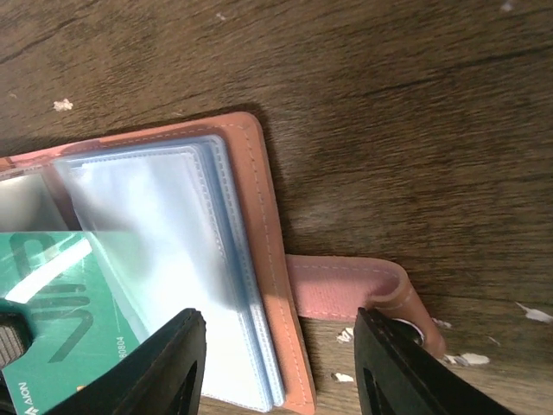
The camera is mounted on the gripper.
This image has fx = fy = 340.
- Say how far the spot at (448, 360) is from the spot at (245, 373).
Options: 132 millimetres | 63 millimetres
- 63 millimetres
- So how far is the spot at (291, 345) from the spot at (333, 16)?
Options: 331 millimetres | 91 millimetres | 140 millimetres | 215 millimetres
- 91 millimetres
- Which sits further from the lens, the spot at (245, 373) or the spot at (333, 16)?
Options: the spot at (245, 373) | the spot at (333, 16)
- the spot at (245, 373)
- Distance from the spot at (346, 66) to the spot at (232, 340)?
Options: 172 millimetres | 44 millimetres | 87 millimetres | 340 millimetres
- 87 millimetres
